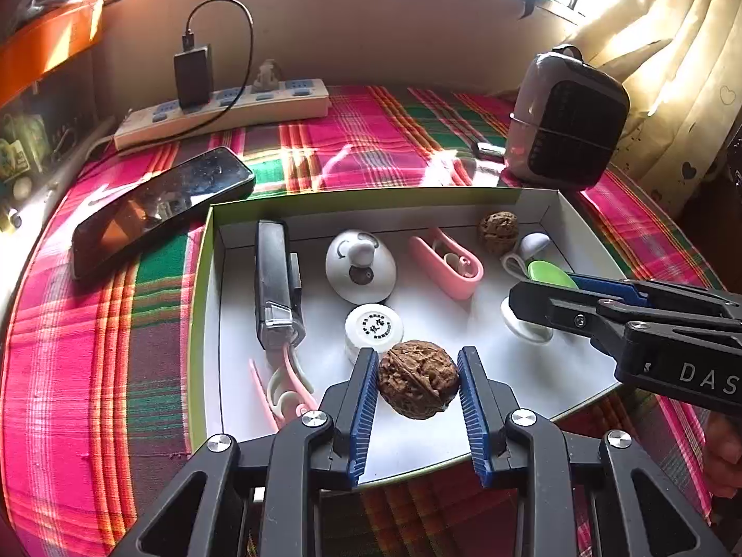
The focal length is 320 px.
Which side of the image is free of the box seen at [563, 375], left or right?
Left.
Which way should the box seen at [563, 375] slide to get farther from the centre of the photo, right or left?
Right.
